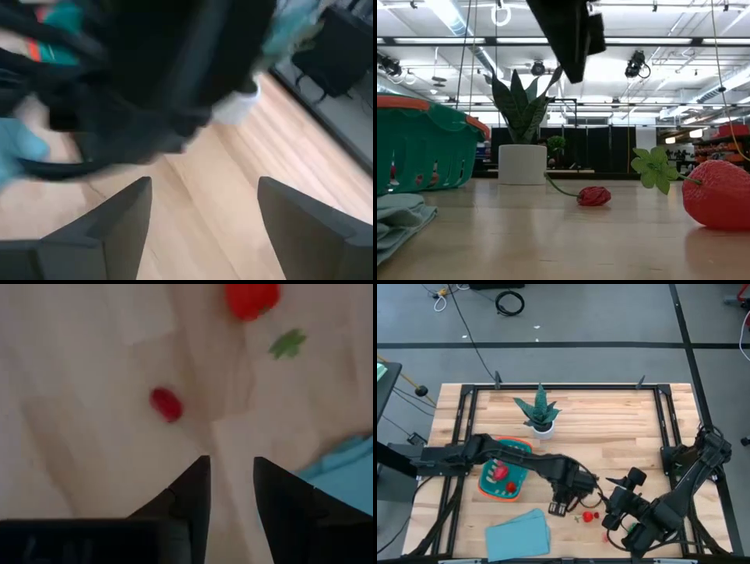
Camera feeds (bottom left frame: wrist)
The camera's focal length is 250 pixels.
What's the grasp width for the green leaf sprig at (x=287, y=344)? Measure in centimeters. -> The width of the green leaf sprig at (x=287, y=344) is 2.1 cm.
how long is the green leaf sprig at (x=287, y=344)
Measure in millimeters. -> The object referred to as the green leaf sprig at (x=287, y=344) is roughly 32 mm long.
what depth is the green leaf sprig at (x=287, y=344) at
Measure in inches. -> From the lens, the green leaf sprig at (x=287, y=344) is about 8.3 in away.
